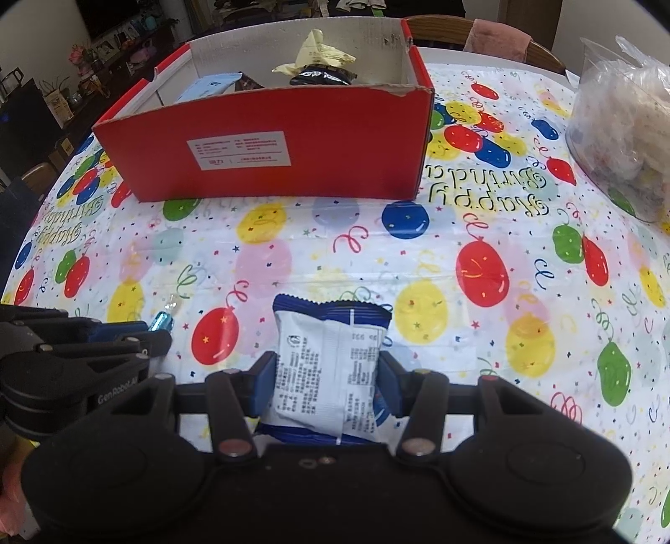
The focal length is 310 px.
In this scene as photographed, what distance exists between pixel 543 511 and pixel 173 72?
1.447ft

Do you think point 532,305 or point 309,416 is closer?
point 309,416

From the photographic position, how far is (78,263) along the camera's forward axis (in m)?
0.255

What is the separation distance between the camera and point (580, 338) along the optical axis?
17.3 cm

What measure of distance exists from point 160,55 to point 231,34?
3925 millimetres

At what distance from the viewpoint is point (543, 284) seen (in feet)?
0.651

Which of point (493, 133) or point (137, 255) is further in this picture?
point (493, 133)

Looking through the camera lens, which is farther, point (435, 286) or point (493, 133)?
point (493, 133)

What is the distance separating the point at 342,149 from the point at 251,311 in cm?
13.2

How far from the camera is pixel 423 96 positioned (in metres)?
0.158

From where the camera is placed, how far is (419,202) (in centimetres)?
24.7

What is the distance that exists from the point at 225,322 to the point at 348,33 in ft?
1.124

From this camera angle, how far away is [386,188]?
0.239 meters

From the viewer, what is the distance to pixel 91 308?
0.740 ft

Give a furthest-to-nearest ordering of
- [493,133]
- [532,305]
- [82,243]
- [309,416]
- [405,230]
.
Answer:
[493,133], [82,243], [405,230], [532,305], [309,416]

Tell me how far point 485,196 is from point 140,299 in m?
0.310

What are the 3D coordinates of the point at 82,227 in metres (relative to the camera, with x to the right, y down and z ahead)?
(-0.296, -0.070, 0.283)

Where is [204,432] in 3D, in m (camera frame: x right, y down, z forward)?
(-0.080, 0.095, 0.174)

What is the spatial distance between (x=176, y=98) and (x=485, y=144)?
0.366m

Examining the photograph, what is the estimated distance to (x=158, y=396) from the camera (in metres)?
0.074

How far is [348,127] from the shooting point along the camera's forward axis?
0.614 feet

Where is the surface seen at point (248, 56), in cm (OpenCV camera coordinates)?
(-10.3, -29.4, 31.2)

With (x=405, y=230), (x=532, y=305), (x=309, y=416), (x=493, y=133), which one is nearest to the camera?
(x=309, y=416)
